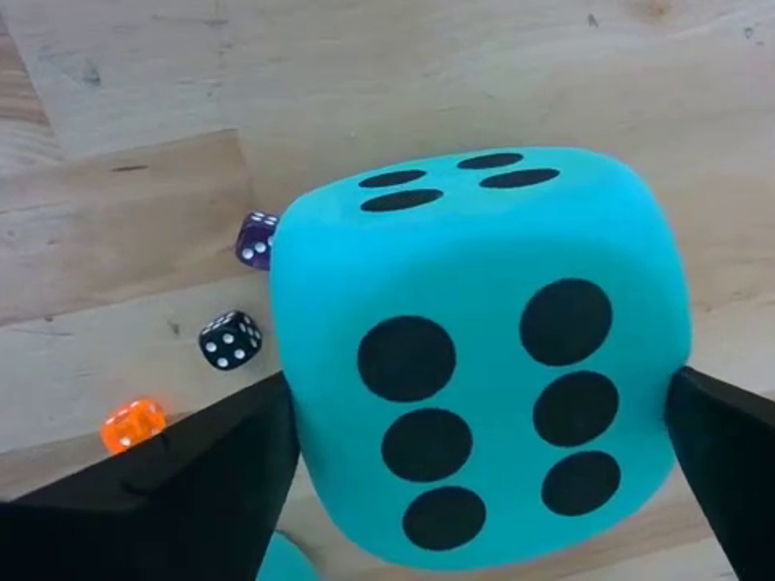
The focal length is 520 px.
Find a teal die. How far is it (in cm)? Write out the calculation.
Pixel: (477, 355)
Endpoints: (295, 395), (690, 316)
Apparent span = sqrt((690 - 295)^2 + (395 - 316)^2) = 403 px
Physical span: about 7.5 cm
Depth = focal length * physical span / apparent span = 520 * 7.5 / 403 = 9.7 cm
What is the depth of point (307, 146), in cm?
14.8
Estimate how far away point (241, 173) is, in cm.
14.9
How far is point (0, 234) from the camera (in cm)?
15.0
